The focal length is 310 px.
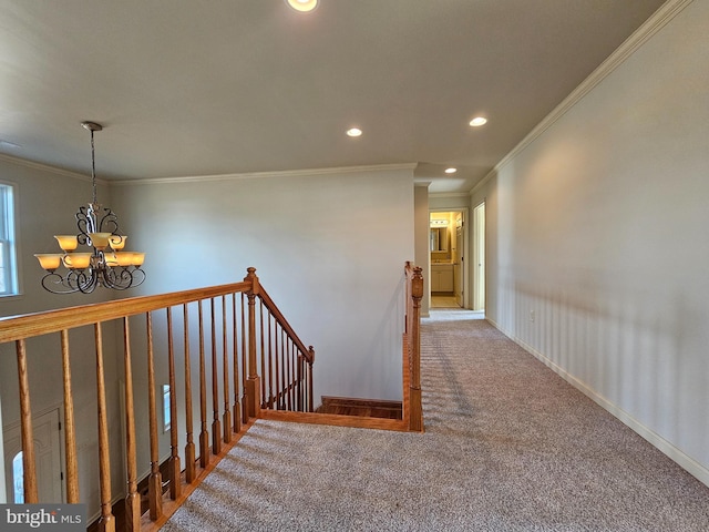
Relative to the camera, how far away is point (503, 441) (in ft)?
5.91

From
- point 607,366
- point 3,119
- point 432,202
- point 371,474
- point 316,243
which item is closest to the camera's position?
point 371,474

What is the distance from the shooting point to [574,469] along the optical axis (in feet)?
5.16

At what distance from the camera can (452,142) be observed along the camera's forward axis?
327 cm

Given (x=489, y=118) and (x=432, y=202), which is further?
(x=432, y=202)

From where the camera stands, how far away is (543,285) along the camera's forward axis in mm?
2984

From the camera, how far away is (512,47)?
5.96ft

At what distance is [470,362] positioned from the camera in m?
3.03

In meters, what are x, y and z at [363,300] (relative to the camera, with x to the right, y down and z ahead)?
(0.13, 0.48, 4.20)

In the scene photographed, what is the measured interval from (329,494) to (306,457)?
295 mm

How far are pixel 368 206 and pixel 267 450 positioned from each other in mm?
3094

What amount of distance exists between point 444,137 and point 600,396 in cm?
255

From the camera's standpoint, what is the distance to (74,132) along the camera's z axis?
9.47ft

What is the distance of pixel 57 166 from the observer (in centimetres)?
390

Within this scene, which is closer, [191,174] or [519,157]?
[519,157]

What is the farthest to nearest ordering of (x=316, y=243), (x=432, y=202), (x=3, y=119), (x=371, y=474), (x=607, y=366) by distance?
(x=432, y=202) > (x=316, y=243) > (x=3, y=119) > (x=607, y=366) > (x=371, y=474)

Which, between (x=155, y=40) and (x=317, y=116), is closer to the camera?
(x=155, y=40)

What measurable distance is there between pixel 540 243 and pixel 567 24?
6.11 ft

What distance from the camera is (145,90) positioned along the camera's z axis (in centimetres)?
222

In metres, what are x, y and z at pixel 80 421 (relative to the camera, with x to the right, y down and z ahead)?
(-3.80, 2.16, 4.27)

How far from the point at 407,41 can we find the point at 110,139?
3039 mm

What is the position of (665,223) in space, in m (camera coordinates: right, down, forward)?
(1.64, -0.22, 1.62)

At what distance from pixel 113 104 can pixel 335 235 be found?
259 centimetres
